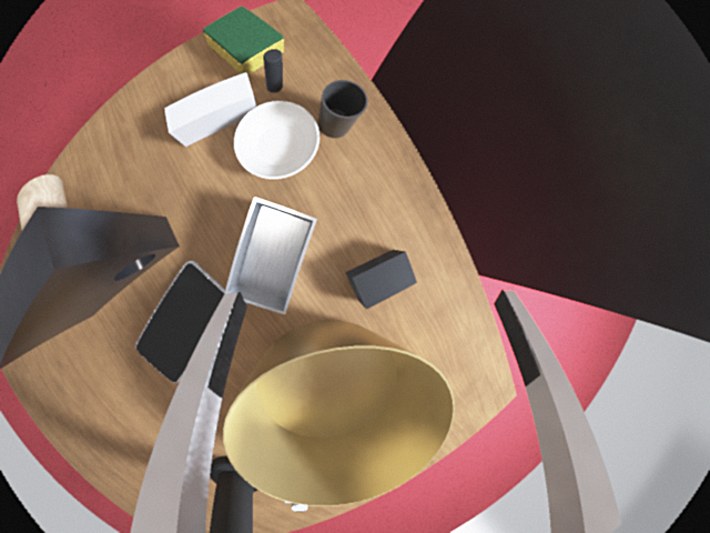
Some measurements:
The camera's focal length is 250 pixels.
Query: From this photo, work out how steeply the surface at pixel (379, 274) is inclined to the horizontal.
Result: Approx. 0°.
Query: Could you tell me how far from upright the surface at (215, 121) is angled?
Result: Approx. 0°.
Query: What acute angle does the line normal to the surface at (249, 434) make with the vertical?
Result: Approx. 80°.
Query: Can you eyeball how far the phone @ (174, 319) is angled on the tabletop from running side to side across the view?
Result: Approx. 46°.
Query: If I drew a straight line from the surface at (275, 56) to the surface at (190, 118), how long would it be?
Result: Approx. 0.10m.
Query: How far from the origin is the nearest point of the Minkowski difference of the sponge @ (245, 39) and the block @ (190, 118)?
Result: Approx. 0.03m.
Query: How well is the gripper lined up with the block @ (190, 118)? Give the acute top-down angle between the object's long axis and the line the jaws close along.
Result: Approx. 20°.
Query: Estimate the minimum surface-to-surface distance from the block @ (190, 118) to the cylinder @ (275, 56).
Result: Approx. 0.02m.
